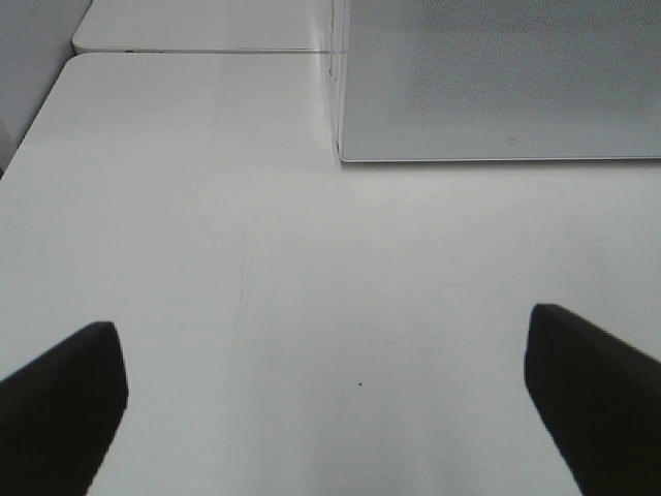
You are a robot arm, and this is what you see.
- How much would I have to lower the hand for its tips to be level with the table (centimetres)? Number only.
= 24.8
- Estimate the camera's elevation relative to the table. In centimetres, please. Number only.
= 35.7
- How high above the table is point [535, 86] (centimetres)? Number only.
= 10.5
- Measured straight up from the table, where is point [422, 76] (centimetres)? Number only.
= 12.0
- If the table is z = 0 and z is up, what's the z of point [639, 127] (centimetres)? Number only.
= 5.6
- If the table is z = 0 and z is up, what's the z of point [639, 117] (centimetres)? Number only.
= 6.9
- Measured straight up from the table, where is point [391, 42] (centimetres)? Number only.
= 15.2
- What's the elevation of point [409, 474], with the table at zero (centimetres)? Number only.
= 0.0
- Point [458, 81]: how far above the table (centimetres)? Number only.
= 11.3
